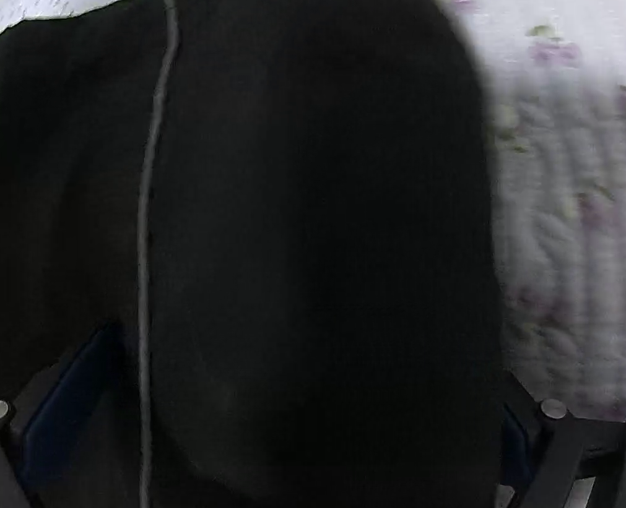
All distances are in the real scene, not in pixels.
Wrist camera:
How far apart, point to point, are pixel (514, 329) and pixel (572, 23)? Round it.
~0.11 m

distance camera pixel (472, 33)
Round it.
~0.12 m

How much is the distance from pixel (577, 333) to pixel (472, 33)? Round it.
~0.12 m

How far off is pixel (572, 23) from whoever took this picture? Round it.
~0.10 m

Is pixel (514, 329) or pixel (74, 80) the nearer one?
pixel (514, 329)

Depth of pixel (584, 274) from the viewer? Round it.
~0.10 m

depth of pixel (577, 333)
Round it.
~0.11 m

